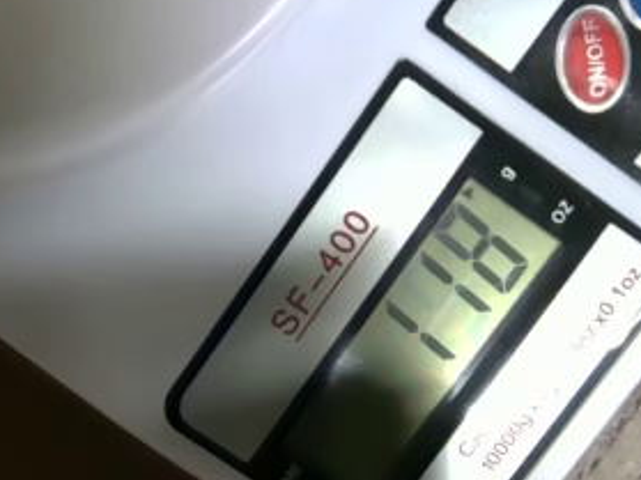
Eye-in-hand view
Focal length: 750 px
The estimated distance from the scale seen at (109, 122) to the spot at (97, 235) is 19 mm.
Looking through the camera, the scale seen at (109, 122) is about 107 mm away.
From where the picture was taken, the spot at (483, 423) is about 124 mm away.
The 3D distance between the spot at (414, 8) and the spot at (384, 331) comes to 50 mm.
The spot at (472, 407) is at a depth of 124 mm.
